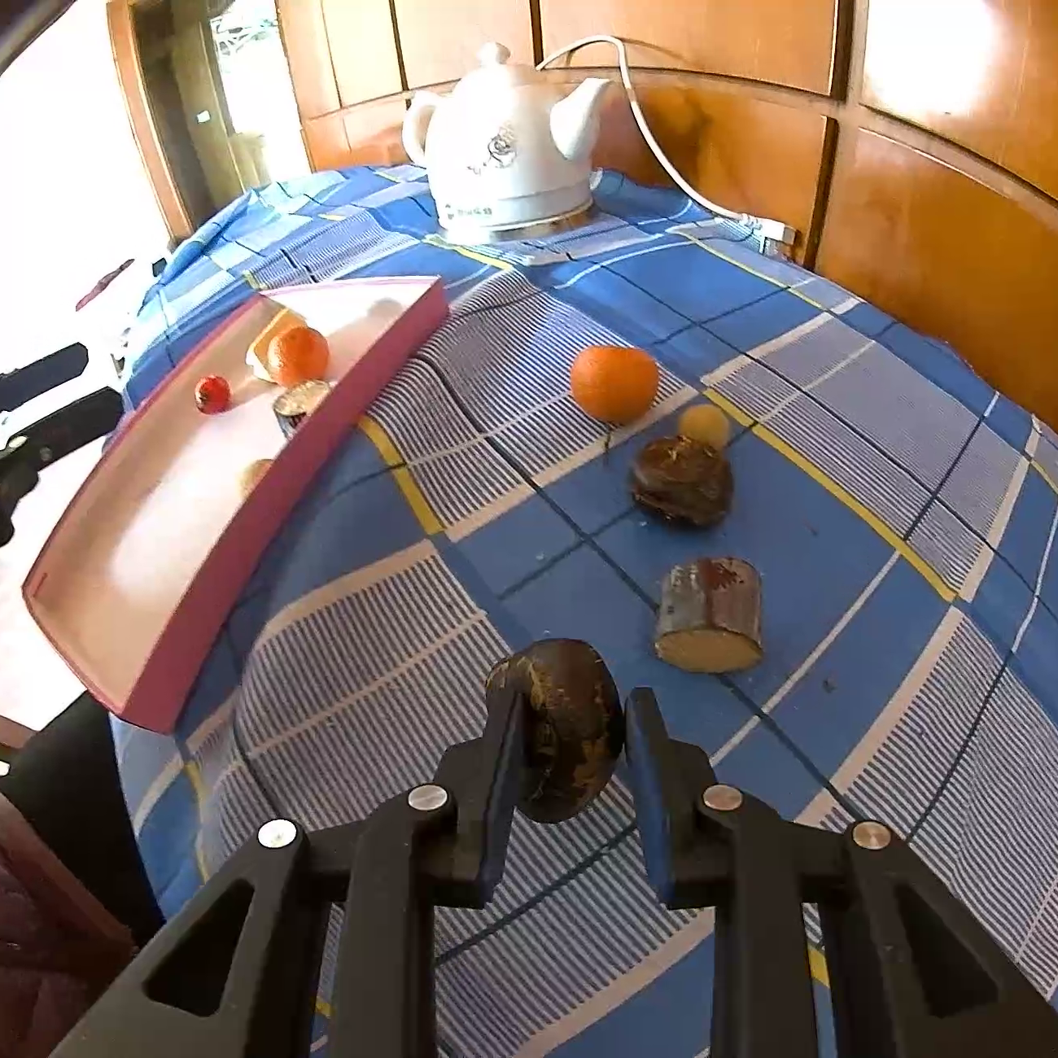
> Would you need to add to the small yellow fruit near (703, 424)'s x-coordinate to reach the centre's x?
no
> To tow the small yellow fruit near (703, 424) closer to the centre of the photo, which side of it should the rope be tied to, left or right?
left
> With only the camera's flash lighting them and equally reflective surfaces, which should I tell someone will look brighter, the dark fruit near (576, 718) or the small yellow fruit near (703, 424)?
the dark fruit
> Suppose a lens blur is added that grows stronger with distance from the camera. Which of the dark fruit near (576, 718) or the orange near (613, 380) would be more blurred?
the orange
